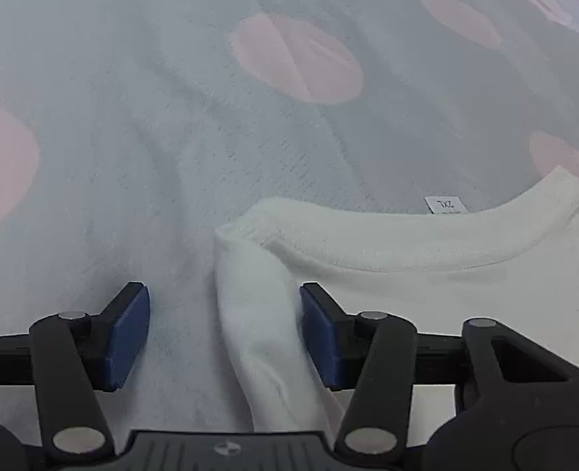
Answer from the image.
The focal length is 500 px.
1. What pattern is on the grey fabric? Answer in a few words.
Pale pink round spots
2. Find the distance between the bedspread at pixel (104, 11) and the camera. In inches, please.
~8.9 in
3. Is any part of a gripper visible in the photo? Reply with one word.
Yes
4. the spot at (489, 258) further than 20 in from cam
nope
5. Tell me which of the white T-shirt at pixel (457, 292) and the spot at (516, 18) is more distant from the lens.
the spot at (516, 18)
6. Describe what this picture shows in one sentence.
A black gripper with dark blue finger pads is at a folded edge of white cloth lying on a grey fabric with pale pink spots.
